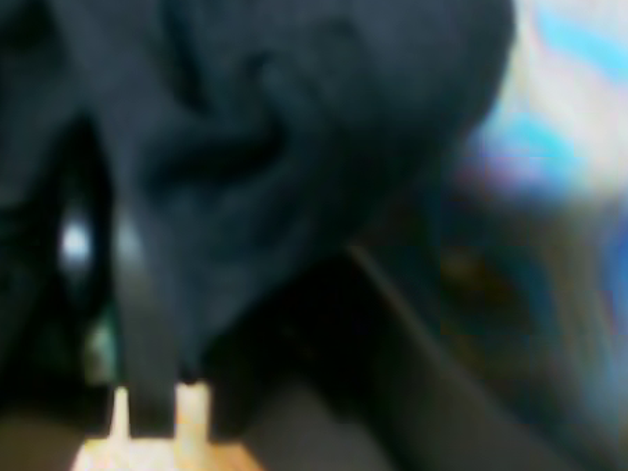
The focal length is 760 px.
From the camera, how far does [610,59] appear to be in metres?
0.116

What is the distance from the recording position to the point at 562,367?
120 mm

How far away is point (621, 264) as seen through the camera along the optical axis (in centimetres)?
11.6

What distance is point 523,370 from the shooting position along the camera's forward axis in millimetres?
123

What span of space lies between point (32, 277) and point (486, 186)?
0.070m

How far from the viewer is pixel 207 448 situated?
0.506 feet

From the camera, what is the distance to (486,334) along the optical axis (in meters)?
0.125

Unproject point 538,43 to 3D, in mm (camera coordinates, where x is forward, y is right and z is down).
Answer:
(120, 32, -29)

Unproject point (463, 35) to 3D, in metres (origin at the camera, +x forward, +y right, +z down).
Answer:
(0.114, 0.020, -0.029)

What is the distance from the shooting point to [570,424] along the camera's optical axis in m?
0.120

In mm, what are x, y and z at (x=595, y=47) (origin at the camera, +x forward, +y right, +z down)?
(116, 39, -27)

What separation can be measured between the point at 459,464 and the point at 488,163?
0.065 m

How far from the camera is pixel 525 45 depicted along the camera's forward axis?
0.121 m

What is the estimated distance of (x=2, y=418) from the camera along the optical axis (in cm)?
6.6
